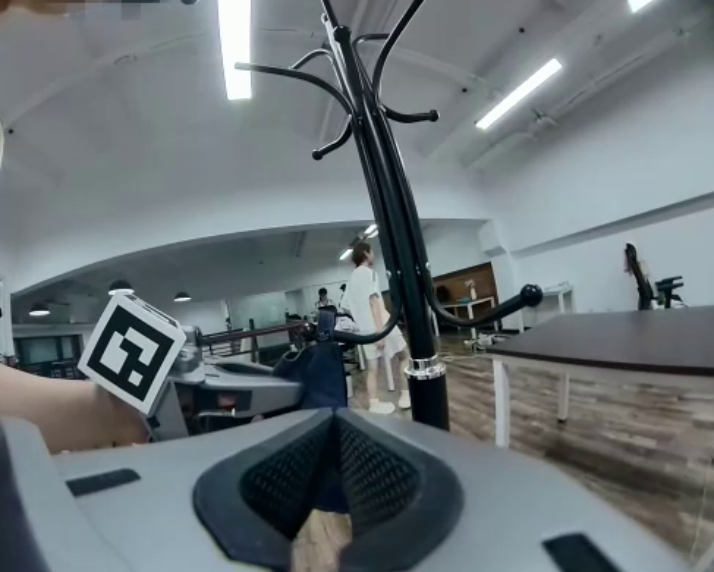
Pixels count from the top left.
What's the range from the camera to the stand near column 395, row 272? Give it in metres. Answer: approx. 0.28 metres
Distance from the stand near column 395, row 272 to the point at column 431, row 148? Give it in metres. Answer: approx. 3.69 metres
Say which is nearer to the lens: the point at column 317, row 420 or the point at column 296, row 170. Answer: the point at column 317, row 420
is the point at column 166, row 125 nearer to camera compared to the point at column 431, row 148
Return a boolean. Answer: true
How far from the point at column 534, row 316 is the point at column 166, row 125? Give it in metres. Answer: approx. 5.53 metres
For the point at column 307, row 387 and the point at column 534, row 316, which is farther from the camera? Answer: the point at column 534, row 316
Distance of the point at column 502, row 383 from the lens? Give it in metres. Answer: approx. 0.92 metres
